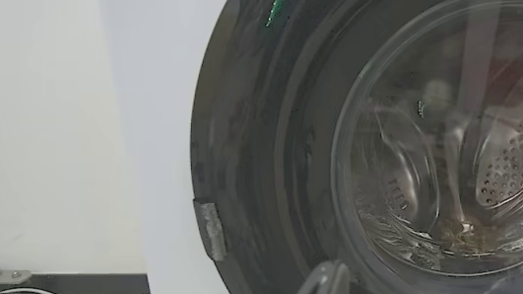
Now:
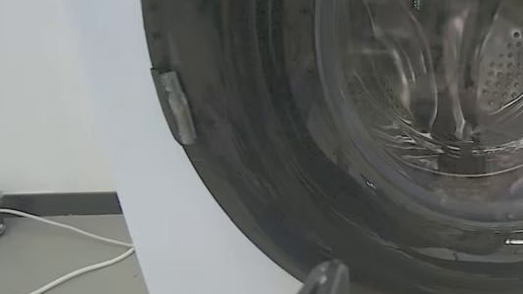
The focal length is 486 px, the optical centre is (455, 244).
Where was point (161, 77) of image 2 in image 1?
[201, 207]
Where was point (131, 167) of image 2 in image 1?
[166, 274]
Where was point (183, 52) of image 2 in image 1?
[220, 186]
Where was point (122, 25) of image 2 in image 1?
[171, 162]
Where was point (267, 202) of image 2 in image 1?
out of view
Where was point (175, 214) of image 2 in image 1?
out of view
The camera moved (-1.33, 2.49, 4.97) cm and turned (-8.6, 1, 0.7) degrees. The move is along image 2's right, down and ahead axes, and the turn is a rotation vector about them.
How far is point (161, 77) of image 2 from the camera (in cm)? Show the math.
Same point in image 1: (201, 207)
Lens distortion: too large to triangulate
Estimated depth ≈ 29.6 cm
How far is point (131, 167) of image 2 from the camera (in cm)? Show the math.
Same point in image 1: (166, 274)
Lens distortion: too large to triangulate
Estimated depth ≈ 35.3 cm
